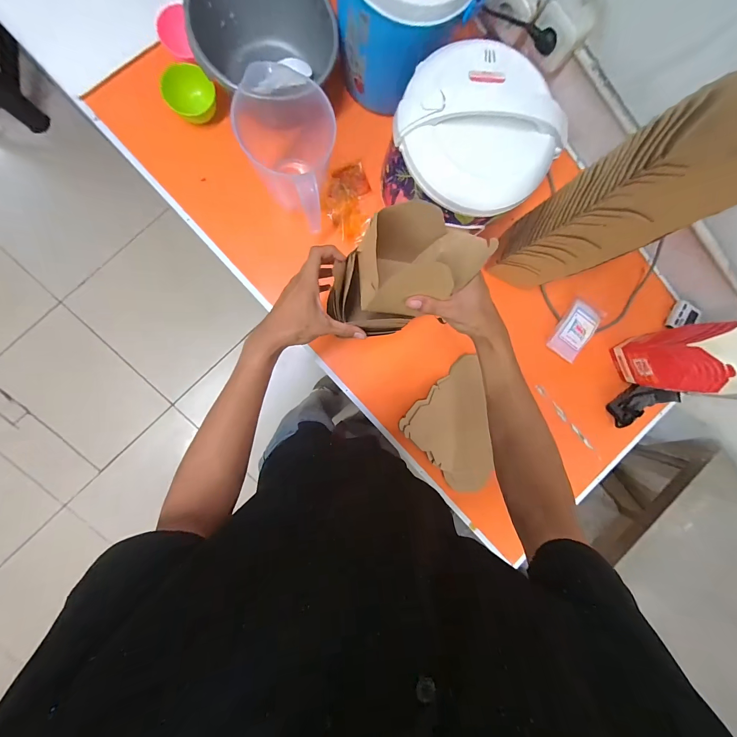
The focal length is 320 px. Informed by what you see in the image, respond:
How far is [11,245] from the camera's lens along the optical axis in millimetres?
1297

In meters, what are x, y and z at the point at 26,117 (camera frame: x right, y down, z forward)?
(-1.257, -0.921, 1.169)

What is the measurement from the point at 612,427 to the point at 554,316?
1.006 feet

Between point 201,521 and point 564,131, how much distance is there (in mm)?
739

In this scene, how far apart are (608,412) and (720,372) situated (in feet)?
0.733

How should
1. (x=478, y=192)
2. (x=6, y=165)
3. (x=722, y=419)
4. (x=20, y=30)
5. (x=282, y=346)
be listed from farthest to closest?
(x=6, y=165)
(x=722, y=419)
(x=20, y=30)
(x=478, y=192)
(x=282, y=346)

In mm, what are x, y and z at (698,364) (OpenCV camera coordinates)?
(624, -7, 601)

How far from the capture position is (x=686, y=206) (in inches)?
17.57

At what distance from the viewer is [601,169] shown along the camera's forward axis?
1.380 ft

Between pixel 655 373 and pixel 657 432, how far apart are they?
0.483m

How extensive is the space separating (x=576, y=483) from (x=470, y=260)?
689 millimetres

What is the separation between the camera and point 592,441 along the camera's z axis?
778mm

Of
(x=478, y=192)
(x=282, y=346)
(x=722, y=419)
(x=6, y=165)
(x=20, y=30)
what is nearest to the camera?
(x=282, y=346)

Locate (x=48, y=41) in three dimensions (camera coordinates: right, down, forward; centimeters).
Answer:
(-56.6, -57.7, 56.2)

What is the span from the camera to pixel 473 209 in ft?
1.634

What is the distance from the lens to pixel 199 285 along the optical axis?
1.485 m

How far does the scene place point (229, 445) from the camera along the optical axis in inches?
15.36

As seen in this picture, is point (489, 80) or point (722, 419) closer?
point (489, 80)

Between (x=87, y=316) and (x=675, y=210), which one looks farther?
(x=87, y=316)

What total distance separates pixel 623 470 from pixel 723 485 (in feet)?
2.229

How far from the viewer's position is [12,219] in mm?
1276

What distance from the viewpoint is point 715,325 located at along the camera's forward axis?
574 mm

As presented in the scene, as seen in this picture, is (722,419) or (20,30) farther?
(722,419)
